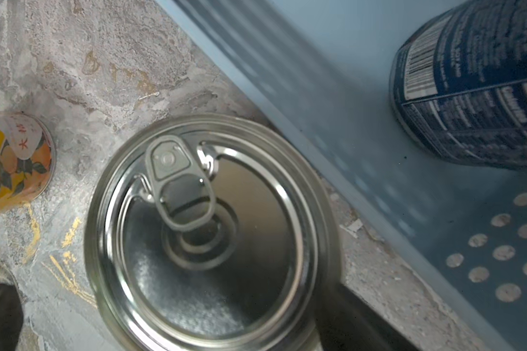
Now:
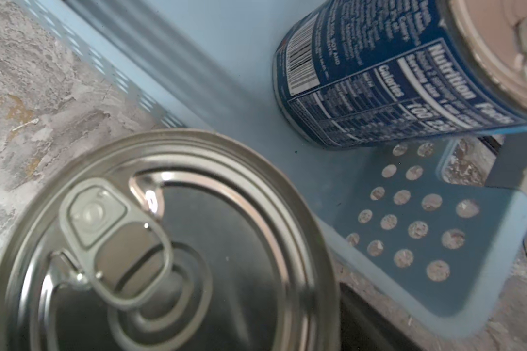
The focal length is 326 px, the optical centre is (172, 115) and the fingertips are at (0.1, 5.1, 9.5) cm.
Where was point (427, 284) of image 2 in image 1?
[525, 324]
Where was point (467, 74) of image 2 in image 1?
out of view
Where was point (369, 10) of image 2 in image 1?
[502, 24]
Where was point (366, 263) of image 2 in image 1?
[442, 283]
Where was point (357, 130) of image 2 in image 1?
[477, 148]
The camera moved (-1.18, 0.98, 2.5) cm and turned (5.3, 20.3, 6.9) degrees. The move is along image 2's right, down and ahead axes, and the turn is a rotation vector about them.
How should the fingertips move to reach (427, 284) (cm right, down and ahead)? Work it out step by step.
Same point in image 1: (525, 324)
Lens distortion: small
Corrected for the turn = (525, 324) rotated by (-5.3, -20.3, -6.9) degrees = (365, 278)
Shift in x = 365 - 427 = -62 px
Pixels from centre = 365 - 172 = 193 px
Depth = (focal length * move right - pixels from centre * move ahead) / shift = (326 * (-1.18) - 193 * 2.5) / (-62) = (-384.68 - 482.5) / (-62) = -867.18 / (-62) = 14.0 cm
Right of the camera ~ 11.0 cm
Down from the camera ~ 6.8 cm
From the fingertips = (right, down, depth) - fingertips = (11.0, 6.8, 14.0) - (0.1, 5.1, 9.5) = (10.9, 1.7, 4.5) cm
Is that point where the fingertips would close? no
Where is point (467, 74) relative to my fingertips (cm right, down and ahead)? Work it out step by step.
Same point in image 1: out of view, so can't triangulate
Depth ~ 10.4 cm
Right of the camera = (x - centre x) * depth / focal length = (467 - 172) * 10.4 / 326 = 9.4 cm
Down from the camera = (y - centre y) * depth / focal length = (74 - 115) * 10.4 / 326 = -1.3 cm
From the fingertips = (right, down, depth) - fingertips = (9.4, -1.3, 10.4) - (0.1, 5.1, 9.5) = (9.3, -6.4, 0.9) cm
Is that point where the fingertips would close? no
